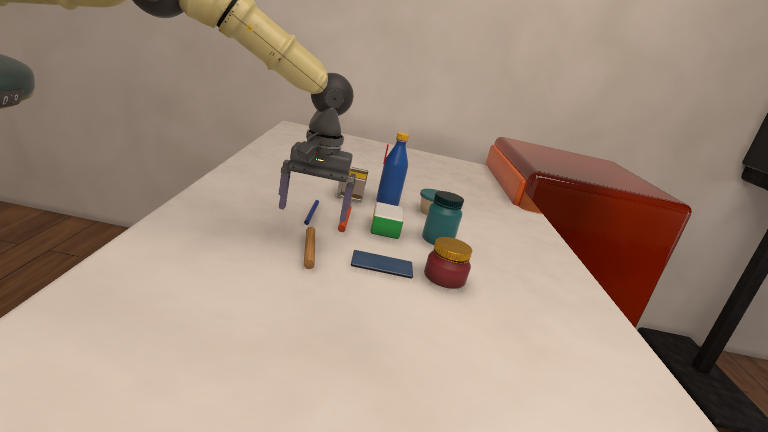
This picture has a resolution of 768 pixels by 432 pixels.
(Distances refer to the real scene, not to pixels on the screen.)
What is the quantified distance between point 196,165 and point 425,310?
1.759 m

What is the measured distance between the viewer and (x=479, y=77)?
203.3cm

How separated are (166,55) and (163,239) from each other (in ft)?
4.984

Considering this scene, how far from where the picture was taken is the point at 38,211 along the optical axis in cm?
230.7

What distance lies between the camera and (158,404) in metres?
0.515

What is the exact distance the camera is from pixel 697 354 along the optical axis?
218.1 cm

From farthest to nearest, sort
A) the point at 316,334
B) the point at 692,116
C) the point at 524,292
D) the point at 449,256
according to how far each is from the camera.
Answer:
1. the point at 692,116
2. the point at 524,292
3. the point at 449,256
4. the point at 316,334

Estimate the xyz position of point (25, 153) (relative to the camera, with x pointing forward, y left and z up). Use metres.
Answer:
(2.229, 1.729, 0.301)

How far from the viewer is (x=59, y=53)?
2.057 meters

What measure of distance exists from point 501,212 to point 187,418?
112.5 cm

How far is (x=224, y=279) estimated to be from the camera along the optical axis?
77.1cm

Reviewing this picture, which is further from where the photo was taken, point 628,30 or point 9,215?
point 9,215

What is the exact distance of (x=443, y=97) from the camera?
81.45 inches

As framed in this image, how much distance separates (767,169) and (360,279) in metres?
2.049

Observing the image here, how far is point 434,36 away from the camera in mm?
1979

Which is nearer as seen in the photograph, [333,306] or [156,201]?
[333,306]

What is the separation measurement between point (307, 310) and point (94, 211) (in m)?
2.081

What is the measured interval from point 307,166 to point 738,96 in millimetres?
2103

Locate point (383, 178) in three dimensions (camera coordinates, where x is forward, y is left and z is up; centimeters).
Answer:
(124.6, 0.1, 10.1)

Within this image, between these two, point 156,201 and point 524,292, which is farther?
point 156,201

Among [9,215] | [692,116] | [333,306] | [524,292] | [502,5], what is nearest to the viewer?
[333,306]

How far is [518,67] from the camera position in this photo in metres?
2.013

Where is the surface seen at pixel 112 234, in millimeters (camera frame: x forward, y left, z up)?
(2256, 1325, -90)
